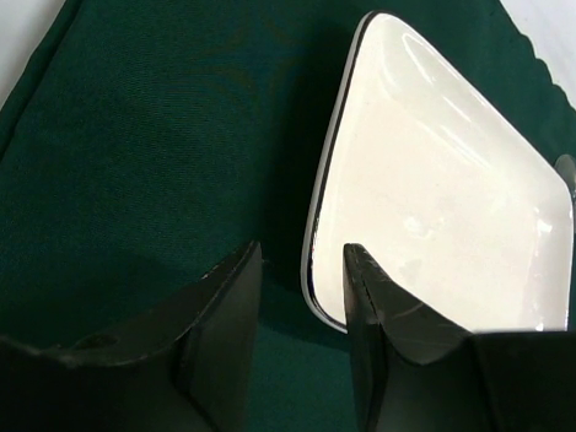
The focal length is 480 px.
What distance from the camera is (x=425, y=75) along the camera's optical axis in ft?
0.825

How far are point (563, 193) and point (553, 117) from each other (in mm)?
92

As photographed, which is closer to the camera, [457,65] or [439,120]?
[439,120]

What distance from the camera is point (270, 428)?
20.0cm

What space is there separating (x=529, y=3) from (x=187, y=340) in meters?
0.449

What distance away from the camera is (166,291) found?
178mm

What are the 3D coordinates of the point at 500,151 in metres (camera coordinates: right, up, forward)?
(0.139, 0.042, 0.303)

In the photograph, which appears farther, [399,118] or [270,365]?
[399,118]

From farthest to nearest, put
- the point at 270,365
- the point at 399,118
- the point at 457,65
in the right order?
the point at 457,65 → the point at 399,118 → the point at 270,365

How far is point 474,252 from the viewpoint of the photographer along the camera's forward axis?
0.293m

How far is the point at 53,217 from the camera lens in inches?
6.04

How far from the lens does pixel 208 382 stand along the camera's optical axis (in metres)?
0.089

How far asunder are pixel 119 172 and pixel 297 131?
8.8 cm

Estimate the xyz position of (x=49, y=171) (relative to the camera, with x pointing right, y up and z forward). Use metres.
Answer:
(-0.073, 0.014, 0.154)

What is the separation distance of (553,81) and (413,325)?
0.411m

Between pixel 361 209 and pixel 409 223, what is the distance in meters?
0.037

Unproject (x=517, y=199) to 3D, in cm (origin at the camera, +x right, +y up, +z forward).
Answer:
(16.2, 1.2, 32.6)

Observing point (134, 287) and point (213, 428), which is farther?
point (134, 287)

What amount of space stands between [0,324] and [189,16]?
0.416ft

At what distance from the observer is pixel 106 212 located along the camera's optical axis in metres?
0.165

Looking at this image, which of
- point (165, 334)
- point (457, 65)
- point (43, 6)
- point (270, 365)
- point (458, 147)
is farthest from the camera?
point (457, 65)

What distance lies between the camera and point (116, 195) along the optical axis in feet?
0.550

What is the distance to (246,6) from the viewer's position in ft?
0.687
